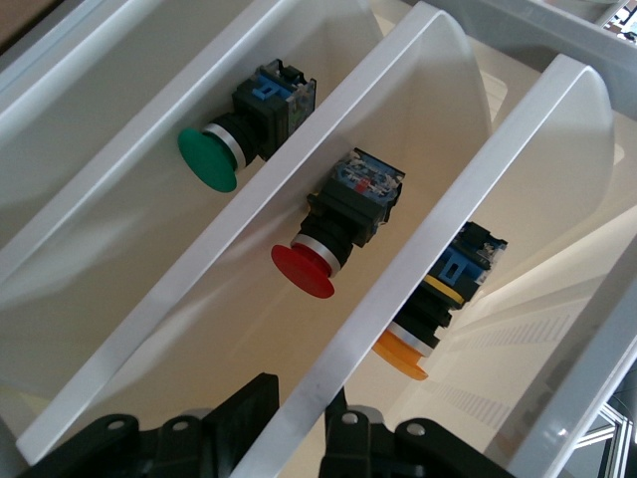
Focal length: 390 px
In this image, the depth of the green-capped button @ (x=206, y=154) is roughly 19.9 centimetres.
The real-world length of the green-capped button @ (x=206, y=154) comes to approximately 3.8 centimetres.
